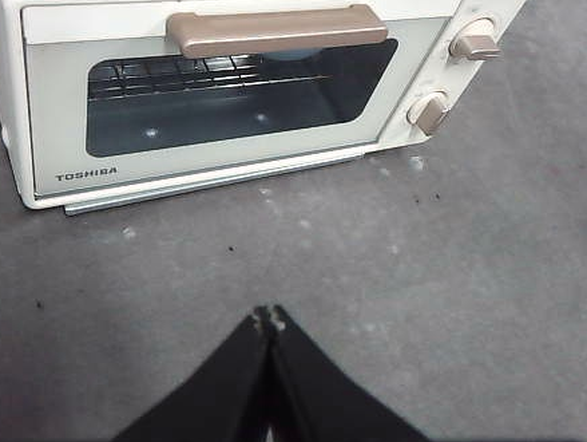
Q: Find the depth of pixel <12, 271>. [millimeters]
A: Looks like 415 millimeters.
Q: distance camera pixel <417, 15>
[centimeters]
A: Estimated at 41.4 centimeters.
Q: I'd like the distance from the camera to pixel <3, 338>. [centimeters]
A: I'd say 38.8 centimeters.
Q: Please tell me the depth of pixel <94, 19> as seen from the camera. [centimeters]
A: Depth: 30.7 centimeters.
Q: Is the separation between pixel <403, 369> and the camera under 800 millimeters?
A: Yes.
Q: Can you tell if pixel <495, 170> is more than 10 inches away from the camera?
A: Yes.
